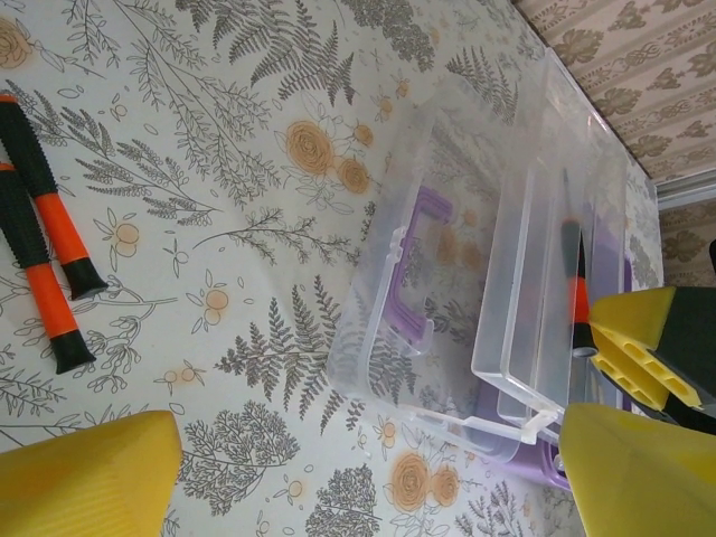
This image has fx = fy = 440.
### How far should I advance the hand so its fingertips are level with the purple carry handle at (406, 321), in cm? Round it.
Approx. 21 cm.

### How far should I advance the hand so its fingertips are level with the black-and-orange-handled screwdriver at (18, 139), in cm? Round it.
Approx. 13 cm.

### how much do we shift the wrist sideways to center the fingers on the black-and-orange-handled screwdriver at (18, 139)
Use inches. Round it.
Left: 6 in.

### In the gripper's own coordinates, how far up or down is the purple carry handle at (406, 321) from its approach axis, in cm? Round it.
Down: 11 cm.

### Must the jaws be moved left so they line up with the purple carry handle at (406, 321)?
No.

